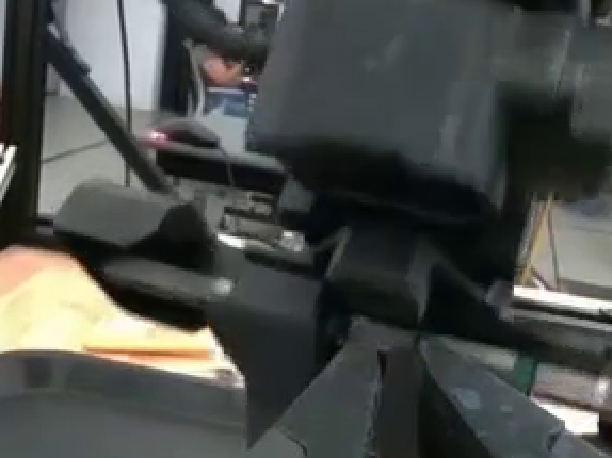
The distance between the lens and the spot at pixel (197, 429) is 18.6 inches.
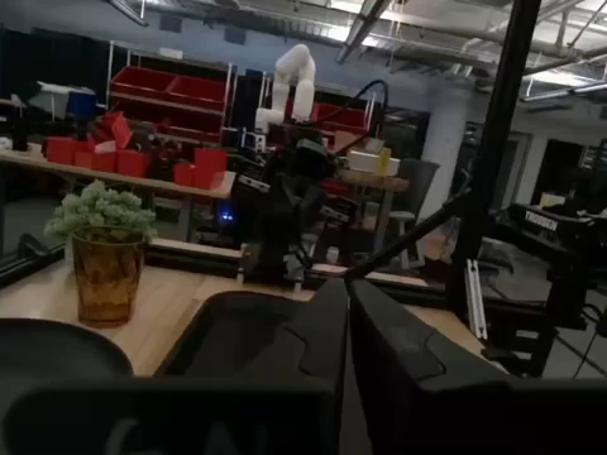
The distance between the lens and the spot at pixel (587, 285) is 33.2 inches.
